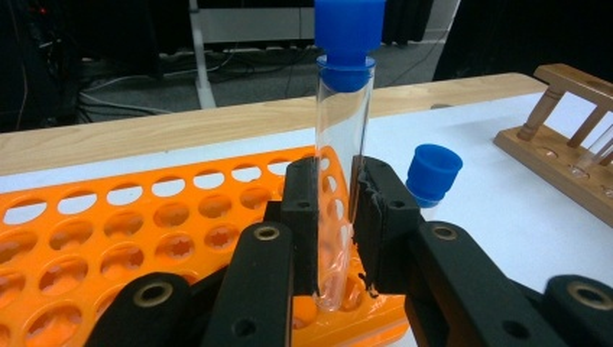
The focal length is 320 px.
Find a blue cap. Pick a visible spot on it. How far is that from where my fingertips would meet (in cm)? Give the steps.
Where the fingertips would meet: at (333, 194), depth ≈ 11.4 cm
Blue cap: at (435, 166), depth ≈ 10.4 cm
Ahead = object depth - fingertip depth = 10.4 - 11.4 = -1.0 cm
Right of the fingertips ≈ 3.3 cm
Down from the fingertips ≈ -1.0 cm
Distance = √(ahead² + right² + down²) = √((-1.0)² + 3.3² + (-1.0)²) = 3.6 cm
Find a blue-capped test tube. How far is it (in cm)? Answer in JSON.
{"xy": [347, 18], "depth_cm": 5.6}
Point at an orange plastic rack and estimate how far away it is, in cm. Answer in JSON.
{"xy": [94, 233], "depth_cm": 15.0}
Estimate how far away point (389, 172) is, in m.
0.098
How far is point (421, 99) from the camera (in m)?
0.442
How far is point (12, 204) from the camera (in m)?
0.160
